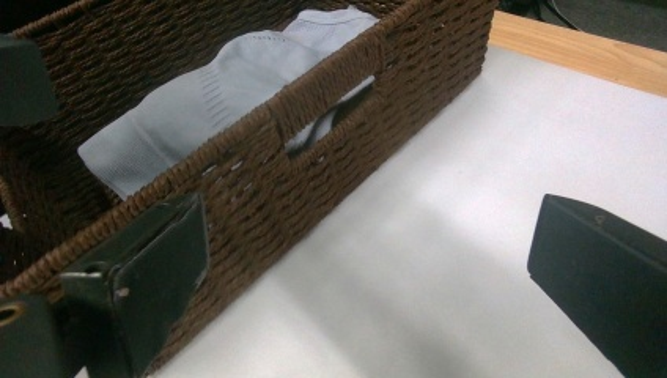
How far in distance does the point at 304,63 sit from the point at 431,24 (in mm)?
120

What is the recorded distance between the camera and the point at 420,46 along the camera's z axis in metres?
0.232

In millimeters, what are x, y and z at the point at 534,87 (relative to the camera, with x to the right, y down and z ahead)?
(185, -93, 312)

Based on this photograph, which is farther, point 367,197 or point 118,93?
point 118,93

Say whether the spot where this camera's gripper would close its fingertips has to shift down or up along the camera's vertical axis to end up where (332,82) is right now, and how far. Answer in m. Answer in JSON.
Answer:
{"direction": "up", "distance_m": 0.066}

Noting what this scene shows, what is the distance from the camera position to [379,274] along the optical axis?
0.766 feet

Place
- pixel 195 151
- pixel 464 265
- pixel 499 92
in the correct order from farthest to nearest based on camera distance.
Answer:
1. pixel 499 92
2. pixel 464 265
3. pixel 195 151

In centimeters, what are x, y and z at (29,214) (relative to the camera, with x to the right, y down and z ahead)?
(-21.6, 1.9, 24.2)

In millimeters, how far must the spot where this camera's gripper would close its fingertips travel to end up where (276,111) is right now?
86

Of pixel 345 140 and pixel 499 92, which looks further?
pixel 499 92

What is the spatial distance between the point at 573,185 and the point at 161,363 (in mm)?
309

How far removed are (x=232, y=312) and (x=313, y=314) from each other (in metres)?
0.058

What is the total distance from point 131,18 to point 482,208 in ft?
1.175

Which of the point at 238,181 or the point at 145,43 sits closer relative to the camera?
the point at 238,181

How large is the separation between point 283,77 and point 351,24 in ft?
0.354

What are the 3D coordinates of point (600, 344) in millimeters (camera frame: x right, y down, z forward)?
(56, 32, 71)

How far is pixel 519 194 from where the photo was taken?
251 mm

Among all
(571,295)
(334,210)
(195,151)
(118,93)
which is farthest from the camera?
(118,93)

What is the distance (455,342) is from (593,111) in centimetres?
23.0

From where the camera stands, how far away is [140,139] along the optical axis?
26.9 centimetres

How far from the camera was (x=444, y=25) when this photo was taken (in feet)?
0.788

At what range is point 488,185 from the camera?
0.851 feet

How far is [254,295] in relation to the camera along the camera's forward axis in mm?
239

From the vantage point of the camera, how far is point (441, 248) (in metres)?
0.237

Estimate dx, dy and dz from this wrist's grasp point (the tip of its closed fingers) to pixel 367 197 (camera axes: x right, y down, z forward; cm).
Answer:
(1.8, 0.1, 15.8)

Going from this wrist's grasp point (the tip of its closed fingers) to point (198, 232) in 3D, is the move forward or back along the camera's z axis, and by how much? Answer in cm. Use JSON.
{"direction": "back", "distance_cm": 3.1}

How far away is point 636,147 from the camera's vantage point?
257 millimetres
